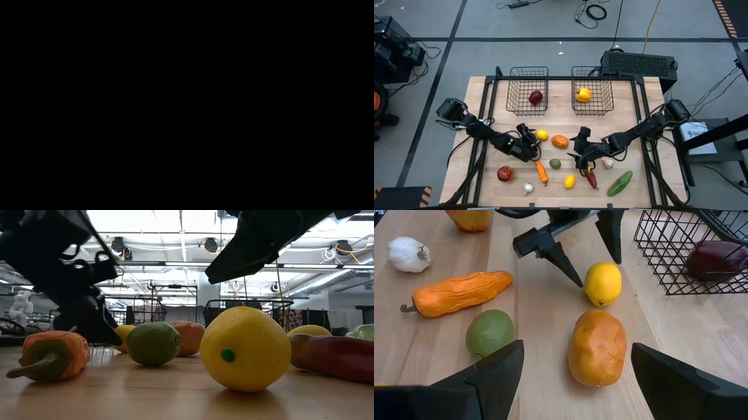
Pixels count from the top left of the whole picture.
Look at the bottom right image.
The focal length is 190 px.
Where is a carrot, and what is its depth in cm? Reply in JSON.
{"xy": [461, 293], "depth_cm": 22.9}
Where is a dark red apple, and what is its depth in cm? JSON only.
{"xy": [716, 259], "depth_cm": 30.0}
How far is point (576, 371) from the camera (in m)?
0.189
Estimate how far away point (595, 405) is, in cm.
20.4
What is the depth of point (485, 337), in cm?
18.7
